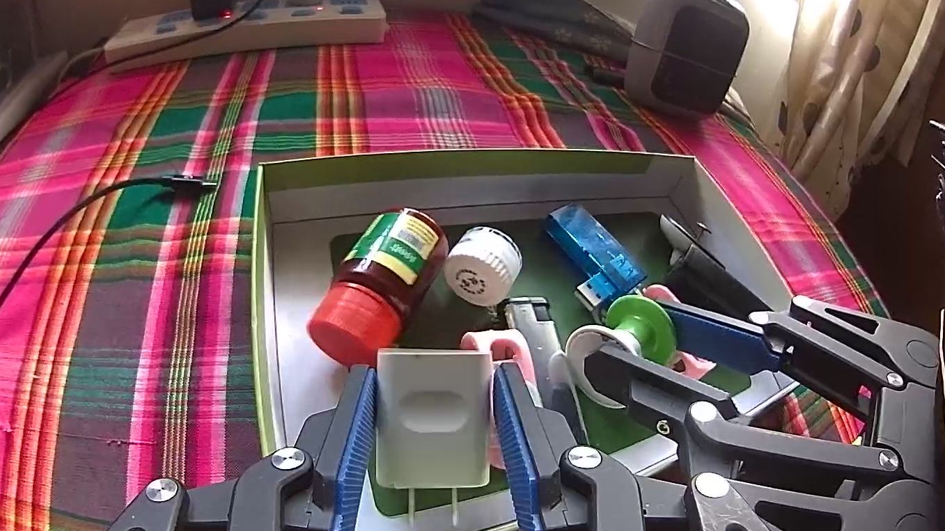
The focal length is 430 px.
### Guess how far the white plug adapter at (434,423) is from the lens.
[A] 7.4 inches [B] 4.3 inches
B

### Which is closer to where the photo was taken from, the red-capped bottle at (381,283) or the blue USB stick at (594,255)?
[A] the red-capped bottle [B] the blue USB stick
A

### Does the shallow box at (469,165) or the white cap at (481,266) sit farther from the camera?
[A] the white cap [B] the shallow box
B

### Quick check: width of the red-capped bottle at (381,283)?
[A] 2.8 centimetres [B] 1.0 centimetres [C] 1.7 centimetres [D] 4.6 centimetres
A

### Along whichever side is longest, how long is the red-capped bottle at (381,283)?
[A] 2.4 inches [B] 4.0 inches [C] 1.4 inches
A

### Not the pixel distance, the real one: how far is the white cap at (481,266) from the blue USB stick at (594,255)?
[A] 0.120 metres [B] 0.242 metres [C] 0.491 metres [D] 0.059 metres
D

